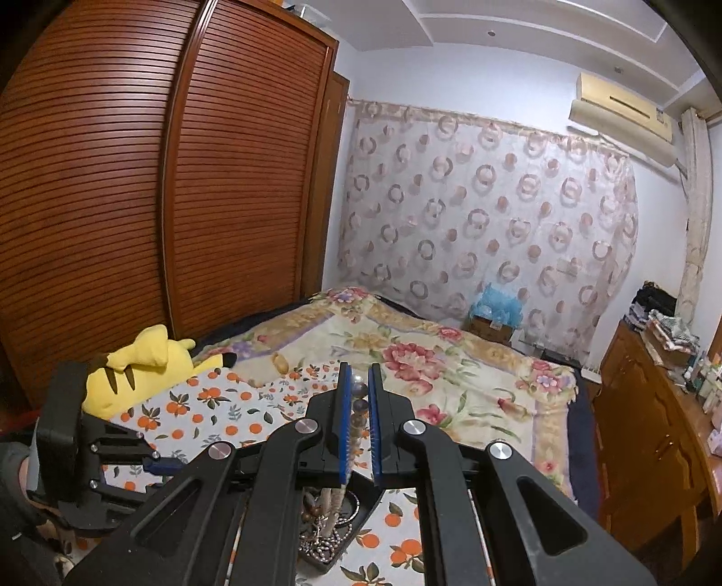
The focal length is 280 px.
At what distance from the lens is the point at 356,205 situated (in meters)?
2.21

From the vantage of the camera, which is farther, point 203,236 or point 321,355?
point 321,355

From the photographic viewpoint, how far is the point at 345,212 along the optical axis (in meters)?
2.28

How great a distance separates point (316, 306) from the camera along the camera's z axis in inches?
54.29

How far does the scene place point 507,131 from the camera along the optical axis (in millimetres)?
1452

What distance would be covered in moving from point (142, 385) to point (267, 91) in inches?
43.88

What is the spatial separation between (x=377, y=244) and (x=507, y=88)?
5.505 feet

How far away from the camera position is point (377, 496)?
27.9cm

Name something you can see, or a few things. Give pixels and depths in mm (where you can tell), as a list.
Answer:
- wardrobe [158, 203]: 695 mm
- box [330, 528]: 243 mm
- necklace [359, 406]

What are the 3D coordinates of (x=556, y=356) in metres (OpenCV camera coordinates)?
(1.410, 0.377, 1.605)

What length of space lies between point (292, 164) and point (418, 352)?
1.01 meters

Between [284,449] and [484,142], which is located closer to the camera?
[284,449]

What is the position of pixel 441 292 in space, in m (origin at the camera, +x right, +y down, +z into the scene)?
(0.631, -0.088, 2.075)

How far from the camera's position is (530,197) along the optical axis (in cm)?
153.6

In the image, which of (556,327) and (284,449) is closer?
(284,449)

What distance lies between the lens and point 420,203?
1.95 m

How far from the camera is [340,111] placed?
184.1 centimetres

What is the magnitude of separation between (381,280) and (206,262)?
1.57 meters
